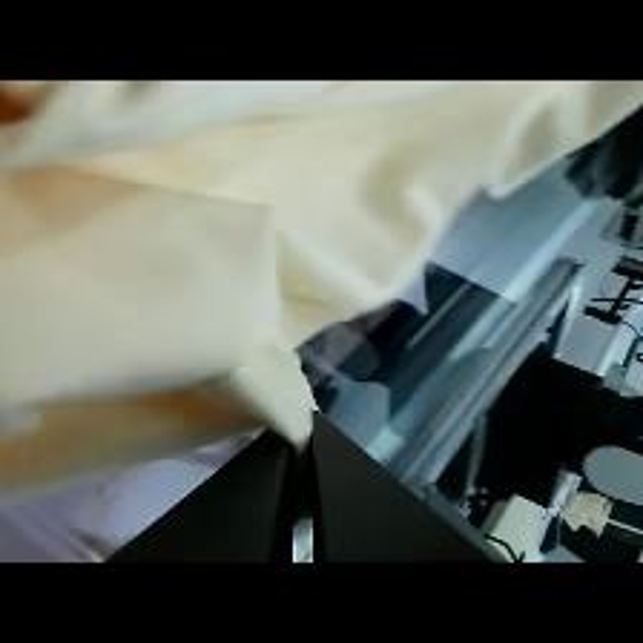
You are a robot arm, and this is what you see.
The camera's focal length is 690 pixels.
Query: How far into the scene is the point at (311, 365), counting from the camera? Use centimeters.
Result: 38.3 centimeters or so.
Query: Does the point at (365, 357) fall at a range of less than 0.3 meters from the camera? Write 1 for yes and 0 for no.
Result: 0
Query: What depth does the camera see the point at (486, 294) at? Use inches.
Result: About 21.4 inches.
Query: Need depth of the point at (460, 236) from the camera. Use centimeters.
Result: Estimated at 47.9 centimeters.
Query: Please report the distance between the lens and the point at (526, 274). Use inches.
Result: I'd estimate 23.2 inches.
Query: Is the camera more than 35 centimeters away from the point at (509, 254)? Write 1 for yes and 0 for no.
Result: 1
